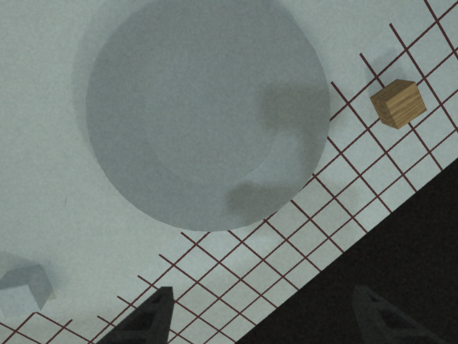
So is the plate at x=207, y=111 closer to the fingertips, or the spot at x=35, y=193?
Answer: the plate
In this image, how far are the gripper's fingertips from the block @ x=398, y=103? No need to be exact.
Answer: 0.30 m
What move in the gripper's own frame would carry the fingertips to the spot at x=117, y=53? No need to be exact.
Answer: left: 0.12 m, then up: 0.06 m, then forward: 0.24 m
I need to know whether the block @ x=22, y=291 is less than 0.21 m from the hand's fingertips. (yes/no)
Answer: no
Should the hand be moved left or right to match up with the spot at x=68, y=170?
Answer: left
